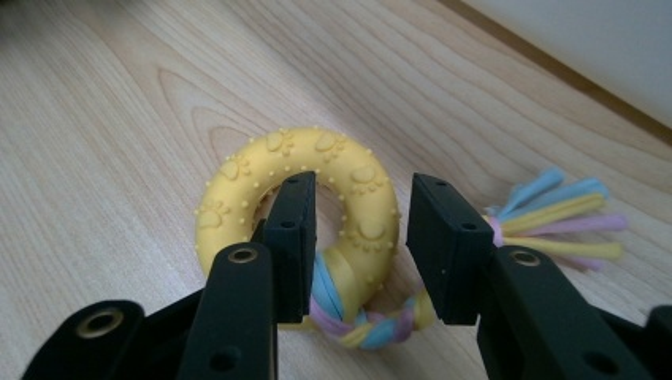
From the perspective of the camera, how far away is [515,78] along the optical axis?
14.2 centimetres

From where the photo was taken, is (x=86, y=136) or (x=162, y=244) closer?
(x=162, y=244)

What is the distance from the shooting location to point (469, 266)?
0.072 m

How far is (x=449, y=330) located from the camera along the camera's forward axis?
111 mm

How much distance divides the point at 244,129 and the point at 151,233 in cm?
5.6

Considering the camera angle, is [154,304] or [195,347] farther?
[154,304]

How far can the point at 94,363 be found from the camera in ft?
0.155

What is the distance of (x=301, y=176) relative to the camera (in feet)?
0.313

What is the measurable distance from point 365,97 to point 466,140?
0.147ft

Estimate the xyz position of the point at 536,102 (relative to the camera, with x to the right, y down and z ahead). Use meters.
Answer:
(0.081, -0.035, 0.138)

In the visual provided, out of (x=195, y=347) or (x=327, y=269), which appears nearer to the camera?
(x=195, y=347)

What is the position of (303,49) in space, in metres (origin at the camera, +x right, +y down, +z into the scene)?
(-0.015, -0.064, 0.158)

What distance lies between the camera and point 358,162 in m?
0.098

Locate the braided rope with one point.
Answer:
(373, 322)

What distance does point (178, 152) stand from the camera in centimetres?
14.5

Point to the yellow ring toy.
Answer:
[370,201]

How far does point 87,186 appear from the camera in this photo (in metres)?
0.144

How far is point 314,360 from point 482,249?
7.1 centimetres

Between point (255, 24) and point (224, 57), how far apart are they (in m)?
0.024
